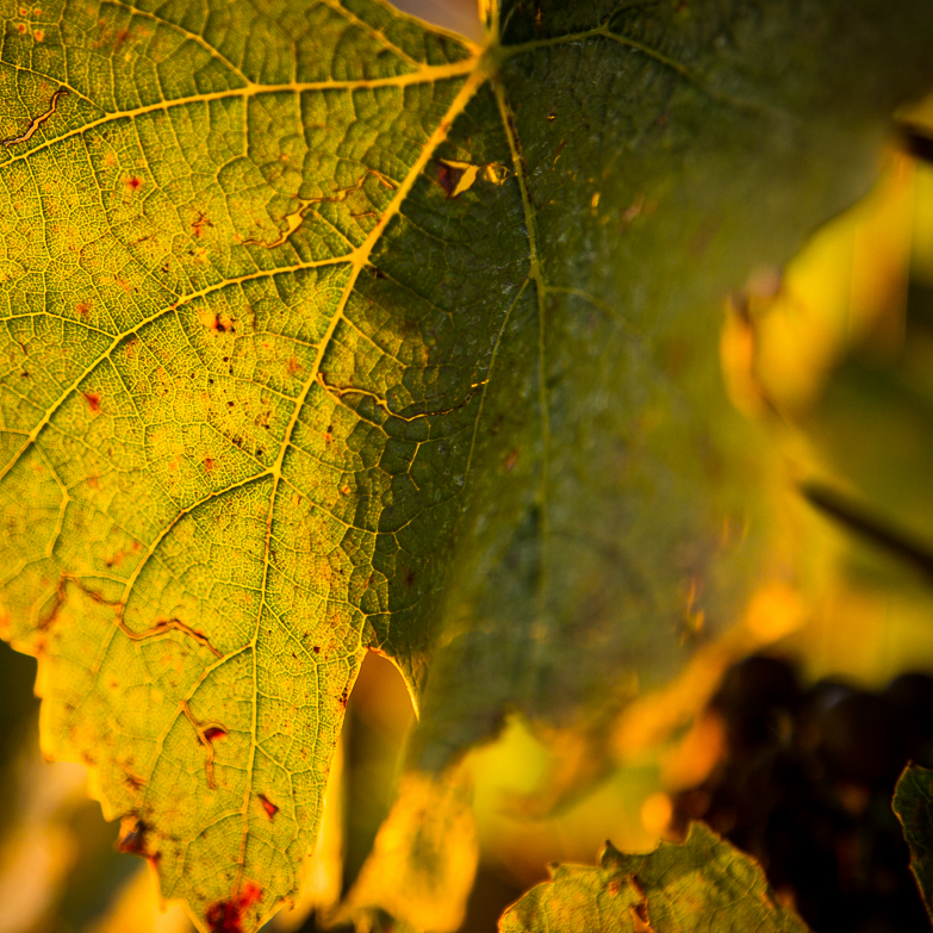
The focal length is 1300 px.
Compute the depth of the dark grape at pixel (863, 740) in camera coordinates.
I'd say 17.2cm.
How wide is the dark grape at pixel (863, 740) from the gripper's point of view?
I'd say 1.3cm.
